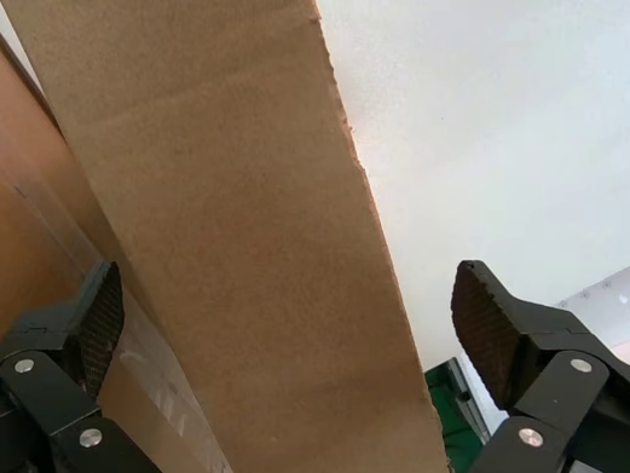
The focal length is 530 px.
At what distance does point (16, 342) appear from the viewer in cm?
11.0

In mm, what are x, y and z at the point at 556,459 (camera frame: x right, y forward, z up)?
(37, 86, -35)

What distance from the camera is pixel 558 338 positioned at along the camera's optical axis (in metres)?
0.125

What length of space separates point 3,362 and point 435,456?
0.107 metres

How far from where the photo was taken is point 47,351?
0.108 metres

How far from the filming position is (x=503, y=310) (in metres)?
0.135

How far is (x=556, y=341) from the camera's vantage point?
12.3 centimetres

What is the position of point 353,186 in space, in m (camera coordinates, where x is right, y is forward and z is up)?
(0.007, 0.108, 0.010)

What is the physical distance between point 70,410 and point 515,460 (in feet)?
0.245

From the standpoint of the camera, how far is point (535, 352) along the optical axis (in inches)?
4.80

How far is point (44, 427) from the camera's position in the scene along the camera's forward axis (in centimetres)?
8.5

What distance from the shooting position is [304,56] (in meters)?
0.099

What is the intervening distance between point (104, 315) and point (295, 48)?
8.6 cm

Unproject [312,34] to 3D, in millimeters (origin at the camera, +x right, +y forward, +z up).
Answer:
(-1, 97, 37)

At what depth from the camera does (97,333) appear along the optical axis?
129 millimetres
